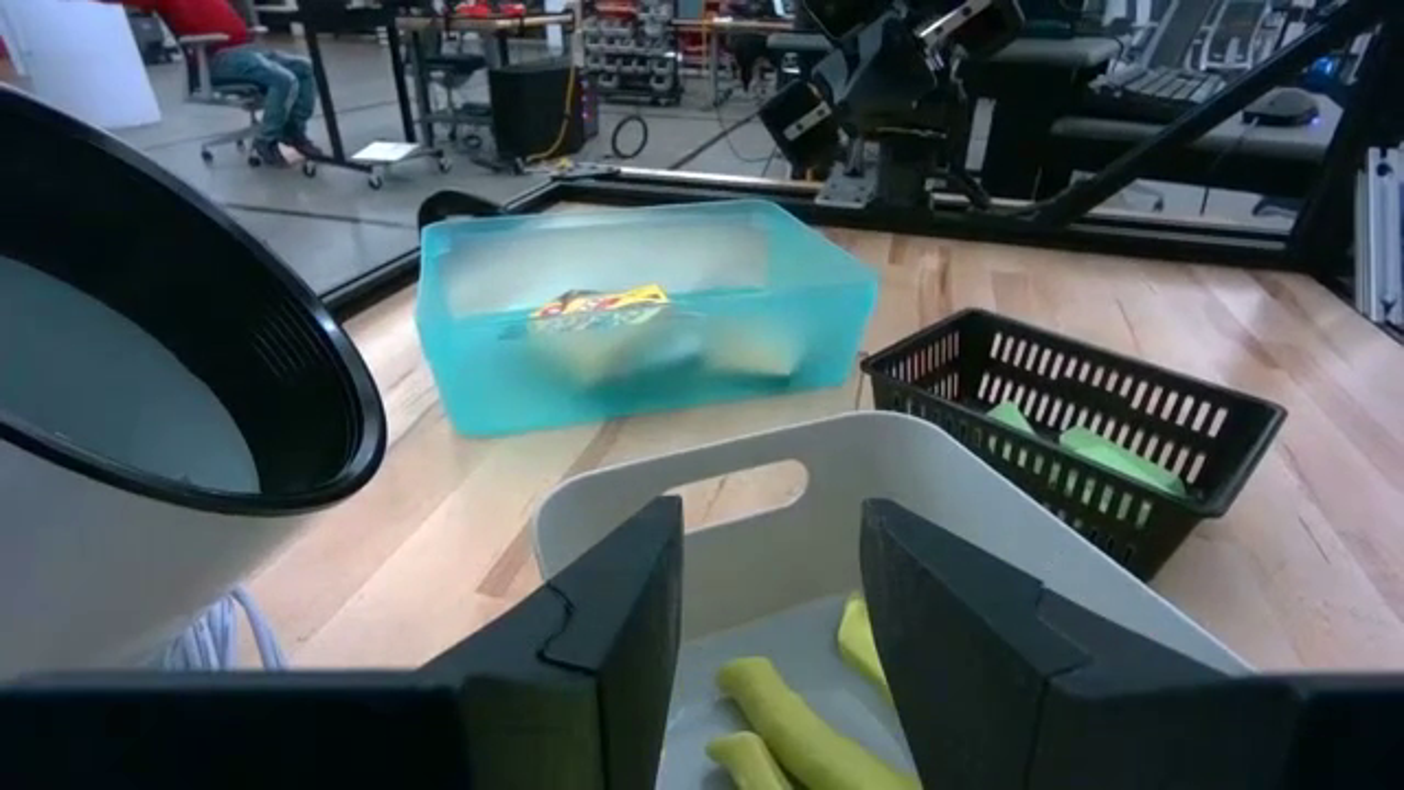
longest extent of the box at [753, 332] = 0.27 m
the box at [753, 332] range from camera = 0.44 m
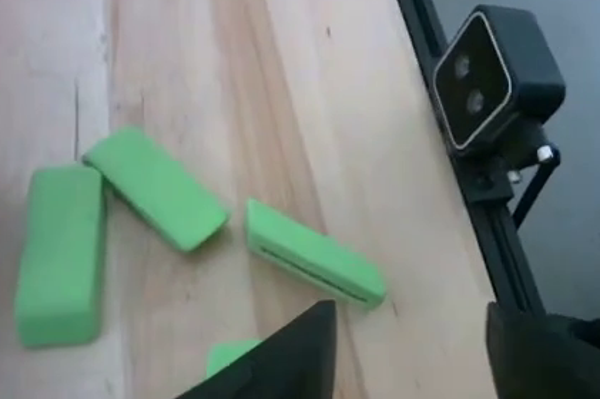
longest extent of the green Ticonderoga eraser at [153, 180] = 0.05 m
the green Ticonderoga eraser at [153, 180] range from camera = 0.16 m
